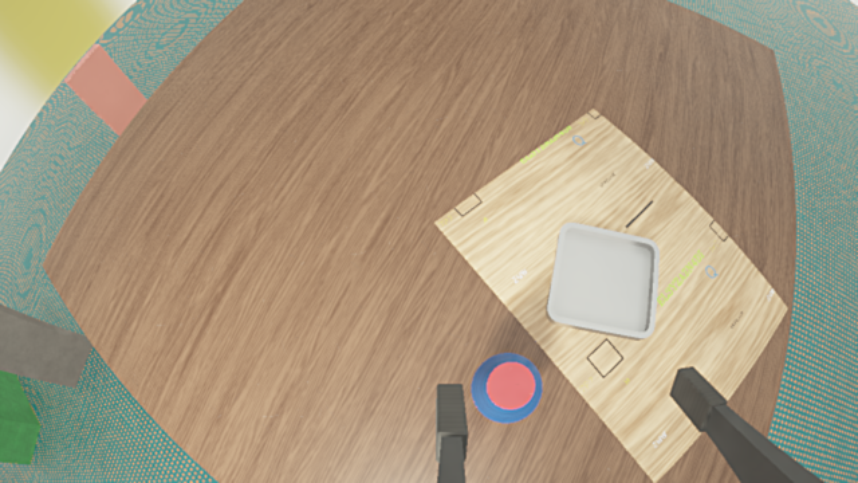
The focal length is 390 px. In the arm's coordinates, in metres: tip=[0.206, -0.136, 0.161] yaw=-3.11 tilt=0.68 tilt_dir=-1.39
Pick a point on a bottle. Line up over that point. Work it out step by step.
Bottle: at (507, 388)
Spot straight below the gripper: (523, 399)
Offset right in the image ≈ -0.010 m
Offset up in the image ≈ 0.007 m
Image right, in the arm's axes = (cos(yaw), sin(yaw)) = (cos(-3.11), sin(-3.11)) = (-1.000, -0.032)
Image up, in the arm's axes = (-sin(yaw), cos(yaw)) = (0.032, -1.000)
Move = offset right · image right + offset up · image up = -0.010 · (-1.000, -0.032) + 0.007 · (0.032, -1.000) = (0.010, -0.007) m
Goal = tip + move = (0.206, -0.136) + (0.010, -0.007) = (0.216, -0.143) m
Distance to move = √(0.010² + (-0.007)²) = 0.012 m
Lined up before the move (within 0.02 m)? 0.012 < 0.02, so yes
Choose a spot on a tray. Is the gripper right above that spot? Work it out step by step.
Tray: at (603, 282)
Spot straight below the gripper: (523, 399)
Offset right in the image ≈ 0.100 m
Offset up in the image ≈ 0.109 m
Image right, in the arm's axes = (cos(yaw), sin(yaw)) = (cos(-3.11), sin(-3.11)) = (-1.000, -0.032)
Image up, in the arm's axes = (-sin(yaw), cos(yaw)) = (0.032, -1.000)
Move = offset right · image right + offset up · image up = 0.100 · (-1.000, -0.032) + 0.109 · (0.032, -1.000) = (-0.097, -0.112) m
Goal = tip + move = (0.206, -0.136) + (-0.097, -0.112) = (0.109, -0.248) m
Distance to move = √((-0.097)² + (-0.112)²) = 0.148 m
Lined up (within 0.02 m)? 0.148 ≥ 0.02, so no
